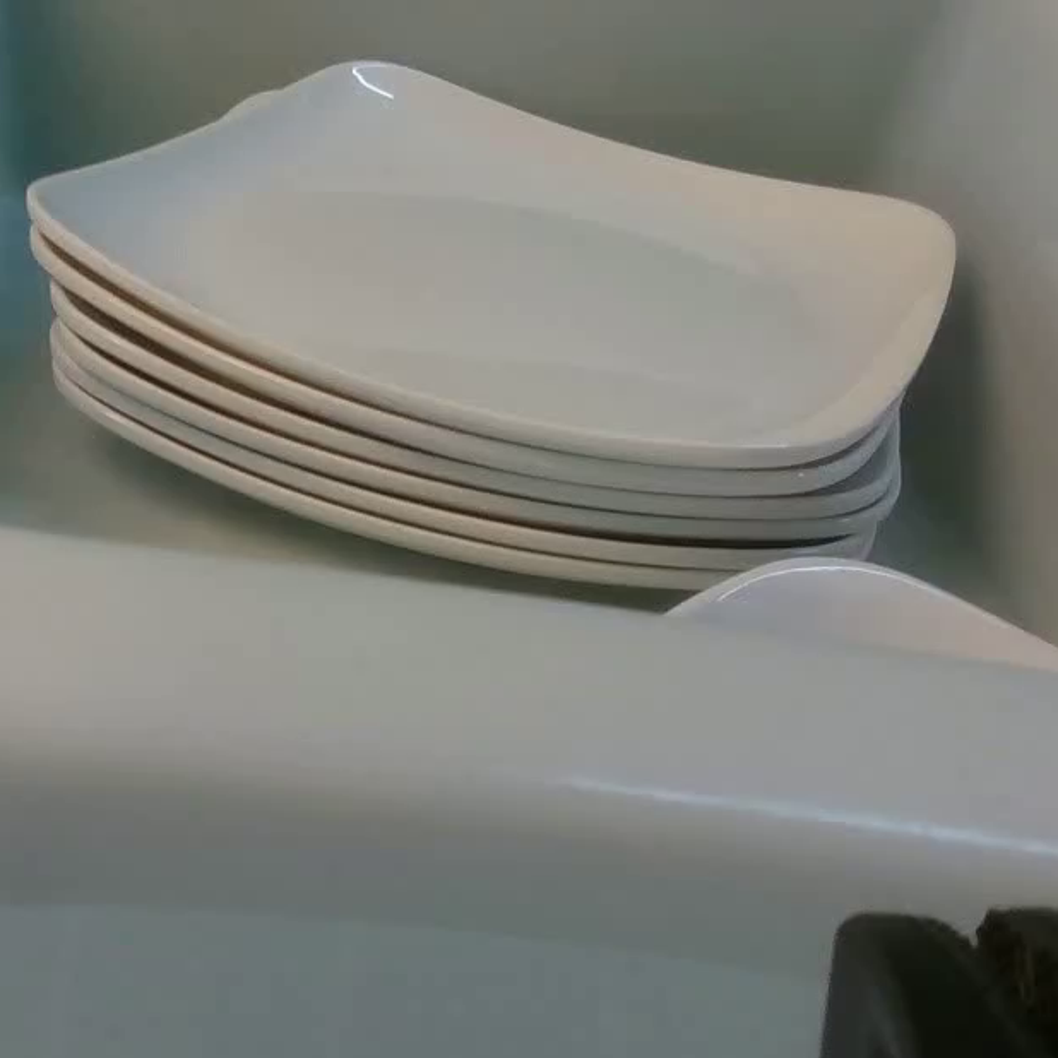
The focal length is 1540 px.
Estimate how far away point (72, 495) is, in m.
0.428
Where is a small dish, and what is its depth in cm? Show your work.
Location: (553, 288)
Endpoints: (109, 162), (909, 377)
Size in pixels = sqrt((909 - 109)^2 + (377 - 162)^2) = 828 px
Real size: about 23.3 cm
Distance from the camera = focal length * real size / size in pixels = 1540 * 23.3 / 828 = 43.3 cm
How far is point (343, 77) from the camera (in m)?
0.535
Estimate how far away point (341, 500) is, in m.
0.390
